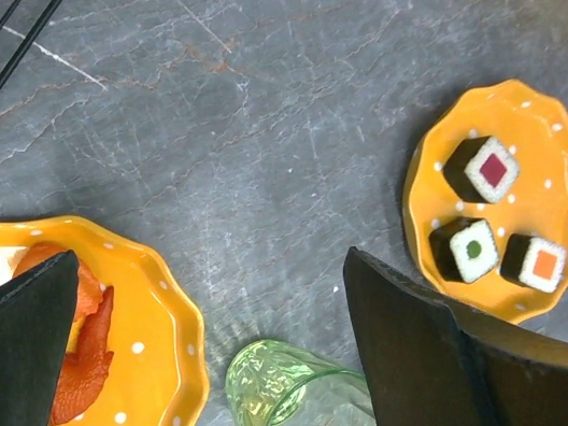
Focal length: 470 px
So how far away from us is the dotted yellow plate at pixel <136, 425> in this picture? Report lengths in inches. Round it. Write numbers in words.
twelve inches
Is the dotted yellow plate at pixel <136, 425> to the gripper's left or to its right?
left
